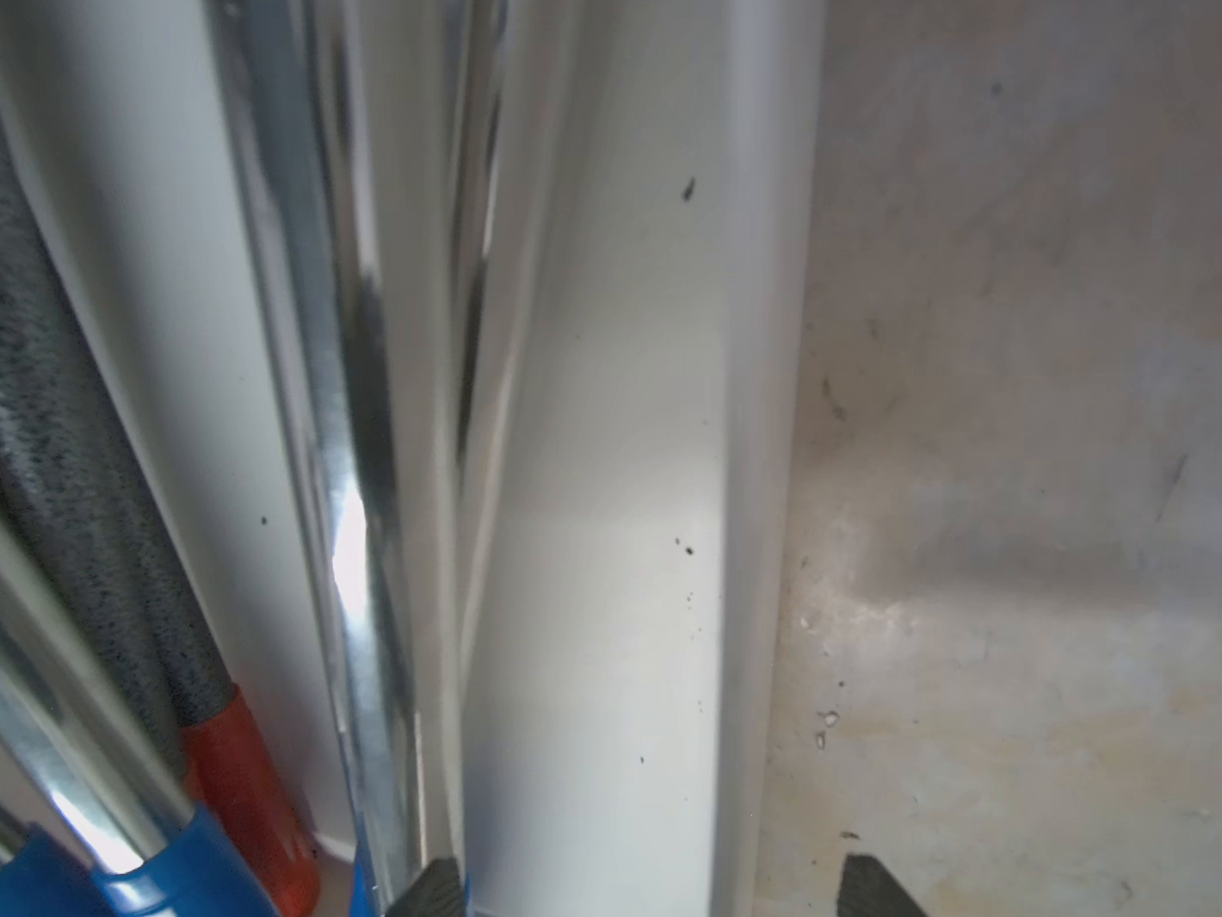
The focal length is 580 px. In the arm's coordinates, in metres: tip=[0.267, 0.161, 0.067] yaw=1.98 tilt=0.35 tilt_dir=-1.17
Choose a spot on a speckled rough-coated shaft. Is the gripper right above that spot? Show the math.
Speckled rough-coated shaft: at (43, 433)
Going straight down, the gripper lands at: (736, 652)
Offset right in the image ≈ -0.156 m
Offset up in the image ≈ 0.047 m
Image right, in the arm's axes = (cos(yaw), sin(yaw)) = (cos(1.98), sin(1.98)) = (-0.398, 0.917)
Image up, in the arm's axes = (-sin(yaw), cos(yaw)) = (-0.917, -0.398)
Move = offset right * image right + offset up * image up = -0.156 * (-0.398, 0.917) + 0.047 * (-0.917, -0.398) = (0.019, -0.162) m
New position = tip + move = (0.267, 0.161) + (0.019, -0.162) = (0.286, -0.001) m
Length of the move = sqrt(0.019^2 + (-0.162)^2) = 0.163 m
Lined up (within 0.02 m)? 0.163 >= 0.02, so no
